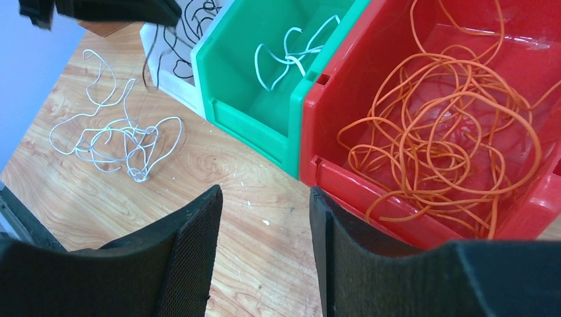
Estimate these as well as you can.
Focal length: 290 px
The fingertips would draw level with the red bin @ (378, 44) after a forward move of 9 centimetres.
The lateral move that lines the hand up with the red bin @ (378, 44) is 7 centimetres right.
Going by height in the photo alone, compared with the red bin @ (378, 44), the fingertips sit lower.
